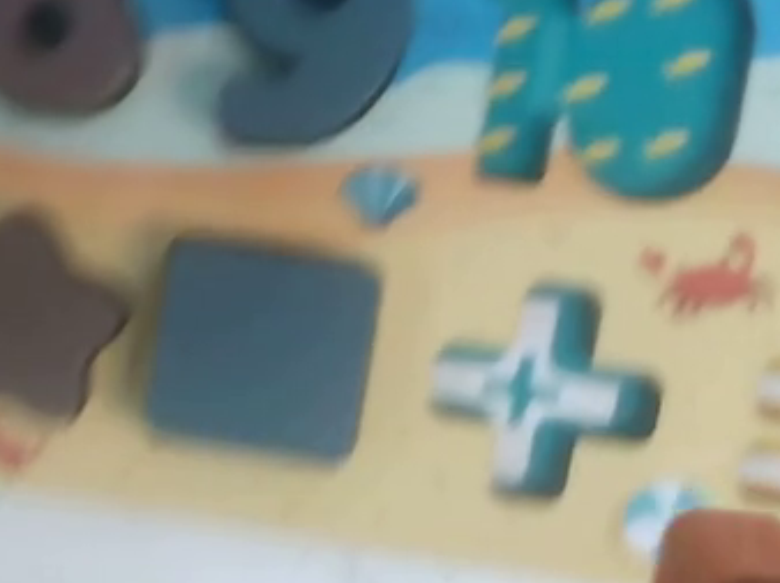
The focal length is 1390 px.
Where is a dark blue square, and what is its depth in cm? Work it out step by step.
Location: (261, 362)
Endpoints: (160, 330), (367, 364)
Apparent size = sqrt((367 - 160)**2 + (364 - 330)**2) = 210 px
Real size ~ 3.3 cm
Distance = focal length * real size / apparent size = 1390 * 3.3 / 210 = 21.8 cm
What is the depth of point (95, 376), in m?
0.226
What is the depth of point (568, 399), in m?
0.223
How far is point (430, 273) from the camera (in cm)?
22.1
